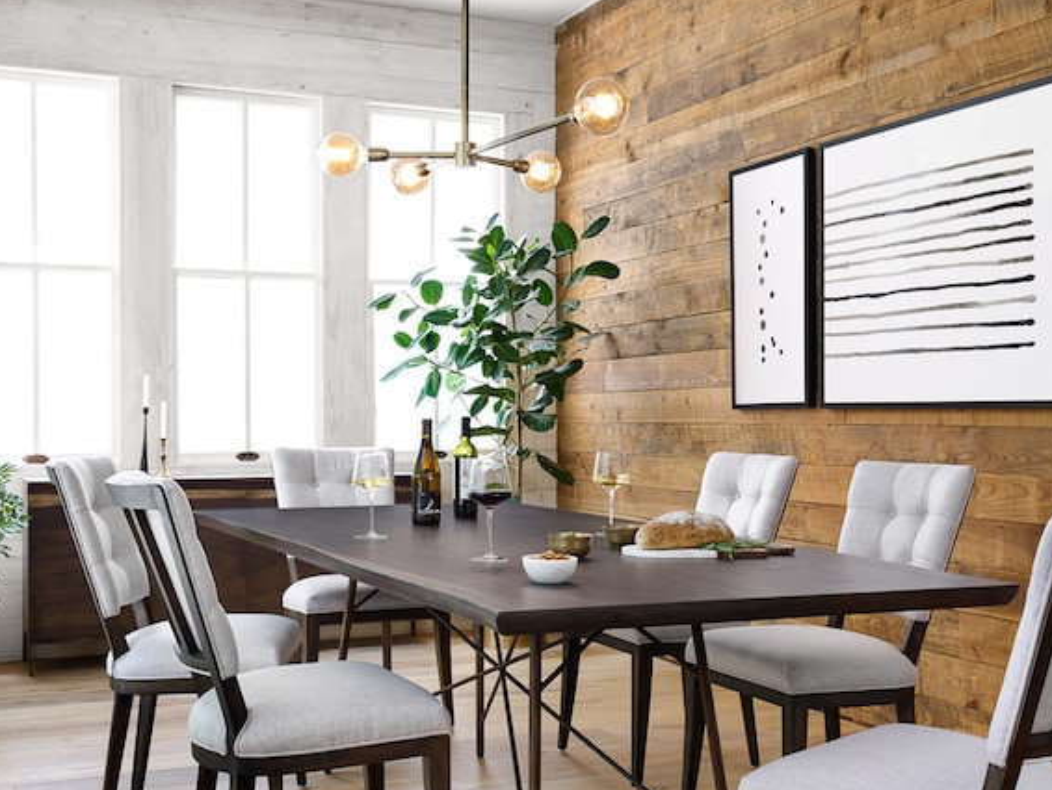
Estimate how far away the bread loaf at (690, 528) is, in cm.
305.9
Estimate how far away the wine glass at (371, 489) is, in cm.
374.0
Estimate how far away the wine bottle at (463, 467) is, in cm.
414.1
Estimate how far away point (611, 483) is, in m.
3.330
